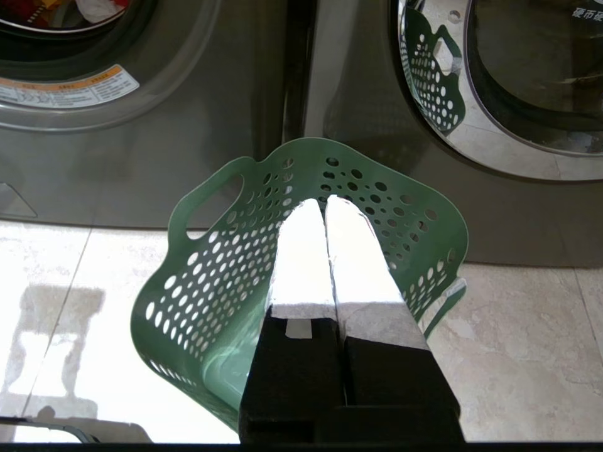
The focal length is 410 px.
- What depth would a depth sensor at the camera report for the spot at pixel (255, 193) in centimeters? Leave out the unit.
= 55.8
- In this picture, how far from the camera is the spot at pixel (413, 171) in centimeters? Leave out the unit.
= 60.6
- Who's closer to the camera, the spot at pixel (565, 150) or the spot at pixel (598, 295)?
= spot at pixel (565, 150)
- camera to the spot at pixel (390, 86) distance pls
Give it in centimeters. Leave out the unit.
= 48.4
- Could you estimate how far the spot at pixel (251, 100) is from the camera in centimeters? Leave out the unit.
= 54.3
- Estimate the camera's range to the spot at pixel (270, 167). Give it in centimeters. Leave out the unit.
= 55.4
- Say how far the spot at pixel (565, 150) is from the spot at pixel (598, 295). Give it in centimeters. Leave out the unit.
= 46.4
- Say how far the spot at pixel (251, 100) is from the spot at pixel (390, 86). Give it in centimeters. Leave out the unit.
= 18.1
